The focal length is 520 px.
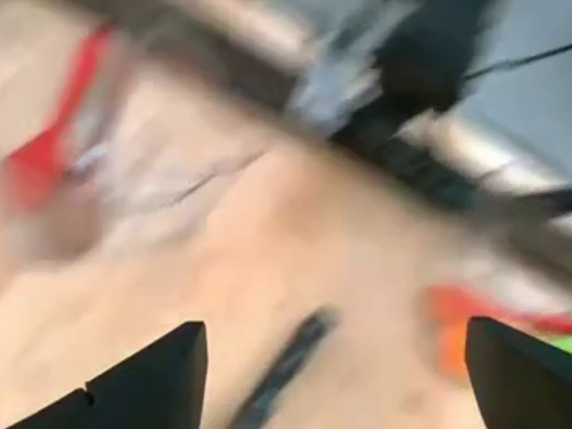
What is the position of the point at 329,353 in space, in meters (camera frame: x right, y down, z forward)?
(0.034, 0.108, 0.396)

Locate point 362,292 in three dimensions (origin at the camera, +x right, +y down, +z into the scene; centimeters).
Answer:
(6.6, 6.8, 44.4)

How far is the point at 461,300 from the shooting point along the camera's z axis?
46.8 cm

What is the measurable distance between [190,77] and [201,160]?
0.101 meters

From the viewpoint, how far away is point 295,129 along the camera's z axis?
519 mm

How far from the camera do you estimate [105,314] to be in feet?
1.115

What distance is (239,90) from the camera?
513 millimetres

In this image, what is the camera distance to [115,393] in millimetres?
72

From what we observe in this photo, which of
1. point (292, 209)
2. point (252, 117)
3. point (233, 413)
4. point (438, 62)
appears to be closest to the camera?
point (233, 413)

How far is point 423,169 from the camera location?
54.6 cm

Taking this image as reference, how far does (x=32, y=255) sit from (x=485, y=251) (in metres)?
0.431

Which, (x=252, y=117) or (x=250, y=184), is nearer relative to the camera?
(x=250, y=184)

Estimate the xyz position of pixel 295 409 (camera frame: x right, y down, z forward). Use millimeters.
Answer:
(7, 138, 358)

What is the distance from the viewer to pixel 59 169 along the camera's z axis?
38.3 cm

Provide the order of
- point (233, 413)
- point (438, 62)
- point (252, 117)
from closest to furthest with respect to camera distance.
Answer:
point (233, 413), point (438, 62), point (252, 117)

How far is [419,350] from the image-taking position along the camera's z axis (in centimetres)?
43.6

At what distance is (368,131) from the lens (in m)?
0.531

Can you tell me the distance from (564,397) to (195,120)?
17.14 inches

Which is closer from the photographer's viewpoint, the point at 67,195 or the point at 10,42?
the point at 67,195

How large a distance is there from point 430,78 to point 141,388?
16.39 inches

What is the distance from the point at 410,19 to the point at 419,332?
0.870 ft

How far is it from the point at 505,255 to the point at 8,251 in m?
0.473

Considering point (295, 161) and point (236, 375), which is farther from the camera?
point (295, 161)
